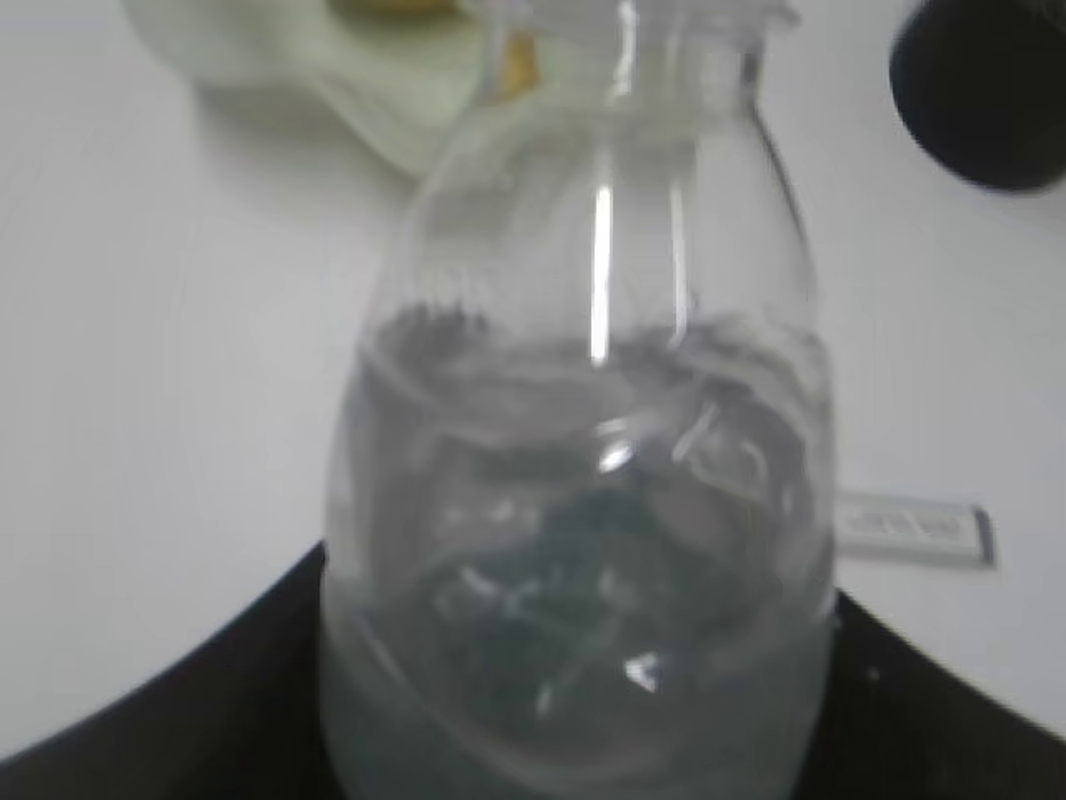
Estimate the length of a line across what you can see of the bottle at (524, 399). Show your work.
True size ≈ 14.6 cm
Edges: (347, 399), (828, 399)
Size in pixels = 828 - 347 = 481 px
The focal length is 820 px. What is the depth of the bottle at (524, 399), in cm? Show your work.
Distance from the camera = focal length · true size / size in pixels = 820 · 14.6 / 481 = 24.9 cm
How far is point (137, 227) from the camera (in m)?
0.240
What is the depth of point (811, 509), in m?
0.240
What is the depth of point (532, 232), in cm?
26.5
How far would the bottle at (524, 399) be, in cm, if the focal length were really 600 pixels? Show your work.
Distance from the camera = focal length · true size / size in pixels = 600 · 14.6 / 481 = 18.2 cm
